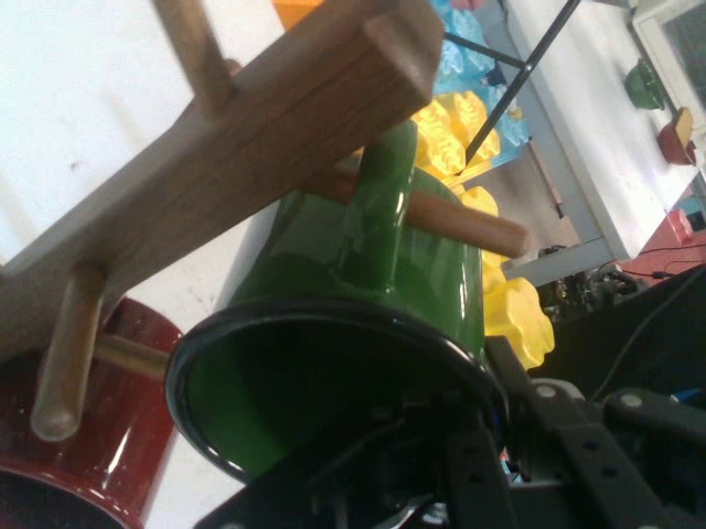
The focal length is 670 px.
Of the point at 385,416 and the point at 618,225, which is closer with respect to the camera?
the point at 385,416

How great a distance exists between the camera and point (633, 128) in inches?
68.89

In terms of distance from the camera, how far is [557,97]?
4.297 ft

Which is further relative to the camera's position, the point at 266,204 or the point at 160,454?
the point at 160,454

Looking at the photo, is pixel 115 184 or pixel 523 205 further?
pixel 523 205

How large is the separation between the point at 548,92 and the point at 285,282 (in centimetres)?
125.0

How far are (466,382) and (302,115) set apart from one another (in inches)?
2.61

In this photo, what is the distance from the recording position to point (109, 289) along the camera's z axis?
0.625 feet

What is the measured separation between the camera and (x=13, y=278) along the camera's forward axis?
20.5 centimetres

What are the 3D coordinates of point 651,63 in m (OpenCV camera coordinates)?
(1.021, -0.690, 2.317)

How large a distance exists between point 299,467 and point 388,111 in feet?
0.228

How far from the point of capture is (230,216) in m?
0.160

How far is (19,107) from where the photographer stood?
406 millimetres

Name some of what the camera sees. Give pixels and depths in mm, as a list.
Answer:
- wooden mug tree (237, 155): 145 mm

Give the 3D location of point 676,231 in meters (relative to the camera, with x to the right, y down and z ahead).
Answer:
(1.341, -0.131, 2.801)

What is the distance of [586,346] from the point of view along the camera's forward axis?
1063 millimetres

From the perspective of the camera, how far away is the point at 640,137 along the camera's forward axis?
1.772 meters

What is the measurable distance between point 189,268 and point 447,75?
31.14 inches
